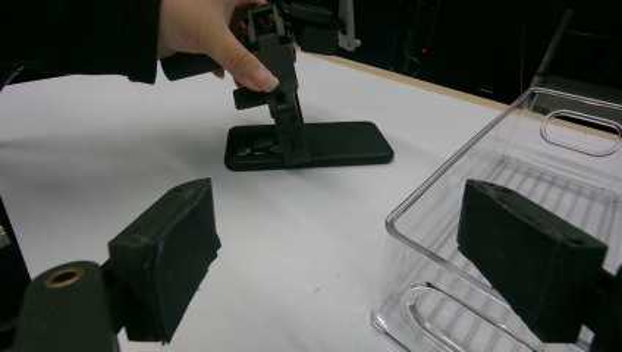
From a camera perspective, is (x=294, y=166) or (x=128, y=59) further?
(x=294, y=166)

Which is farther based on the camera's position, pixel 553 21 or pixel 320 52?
pixel 553 21

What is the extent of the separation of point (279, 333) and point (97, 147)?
0.907ft

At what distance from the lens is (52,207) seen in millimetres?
248

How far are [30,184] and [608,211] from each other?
486mm

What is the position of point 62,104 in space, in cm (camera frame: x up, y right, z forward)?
(9.0, -31.6, 40.3)

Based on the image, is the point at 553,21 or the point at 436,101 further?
the point at 553,21

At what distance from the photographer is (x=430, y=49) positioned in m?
1.982

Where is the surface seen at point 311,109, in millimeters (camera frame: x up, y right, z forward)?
(86, 2, 417)

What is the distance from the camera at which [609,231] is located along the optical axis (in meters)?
0.240

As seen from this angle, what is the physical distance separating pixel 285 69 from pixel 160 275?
208mm

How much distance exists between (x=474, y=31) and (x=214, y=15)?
193.5 cm

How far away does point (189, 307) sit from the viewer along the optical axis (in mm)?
183

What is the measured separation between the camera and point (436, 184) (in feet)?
0.556

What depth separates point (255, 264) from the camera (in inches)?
8.23

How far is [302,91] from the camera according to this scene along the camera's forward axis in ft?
1.535

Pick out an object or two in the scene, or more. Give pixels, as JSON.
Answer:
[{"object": "case", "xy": [308, 145]}]

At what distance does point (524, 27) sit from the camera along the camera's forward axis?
1559 millimetres
